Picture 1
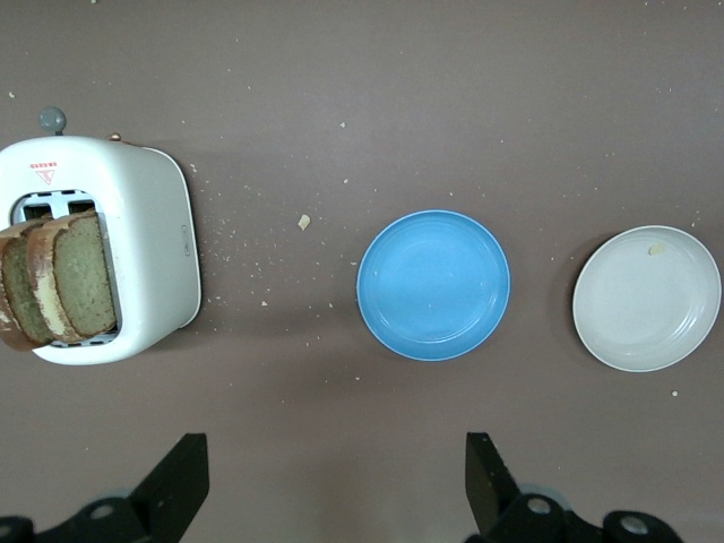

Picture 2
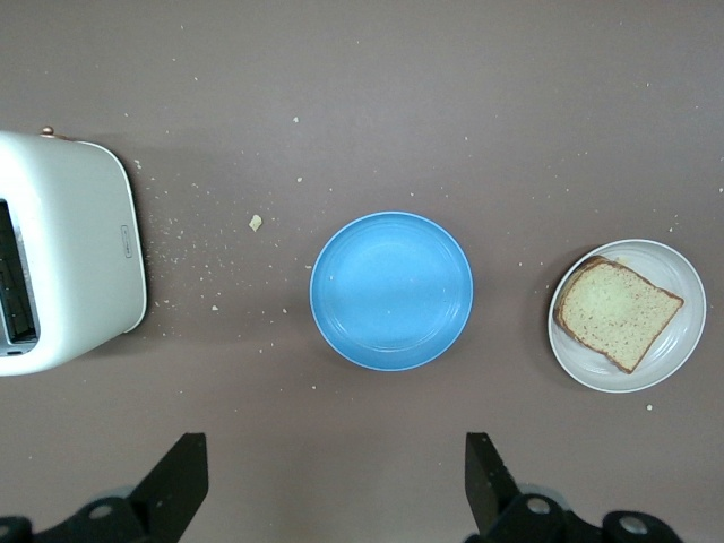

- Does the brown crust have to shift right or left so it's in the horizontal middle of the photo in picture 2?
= left
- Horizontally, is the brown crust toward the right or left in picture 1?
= left
